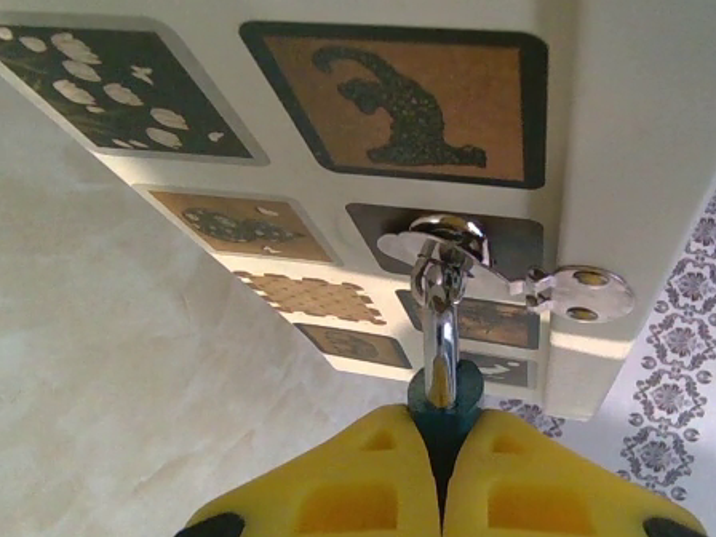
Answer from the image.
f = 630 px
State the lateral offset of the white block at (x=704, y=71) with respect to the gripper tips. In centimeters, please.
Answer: right: 2.2 centimeters
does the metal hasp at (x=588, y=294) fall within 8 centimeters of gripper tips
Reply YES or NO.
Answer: YES
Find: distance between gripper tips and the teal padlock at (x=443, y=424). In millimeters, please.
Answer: 11 millimeters
